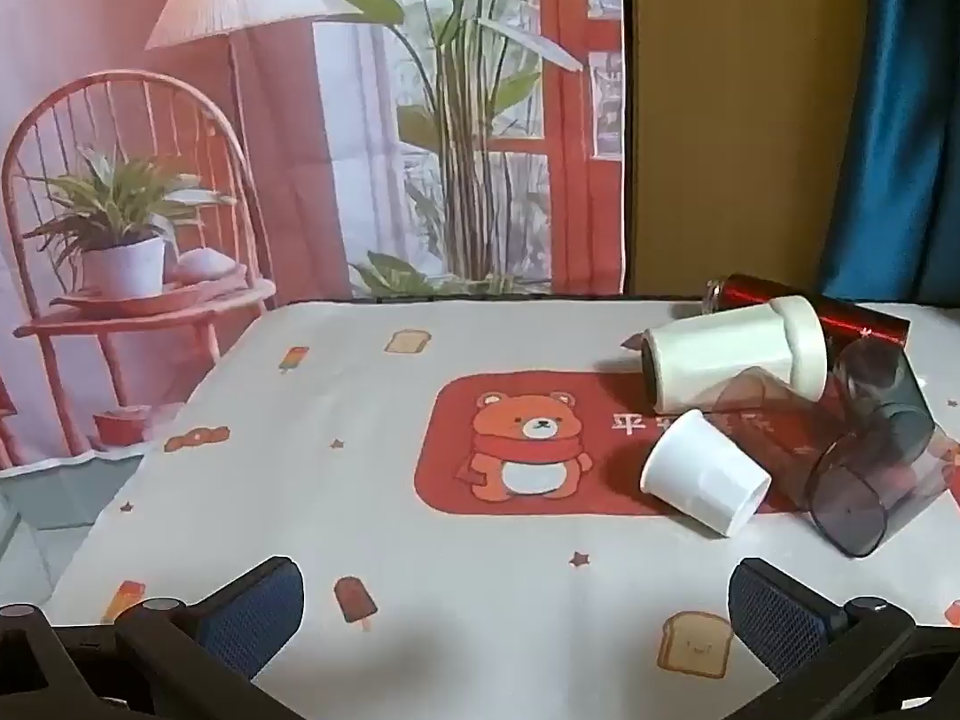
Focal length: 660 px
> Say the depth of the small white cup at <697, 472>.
The camera is 39.2 cm from the small white cup at <697, 472>.
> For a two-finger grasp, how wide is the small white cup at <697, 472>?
About 5.3 cm across.
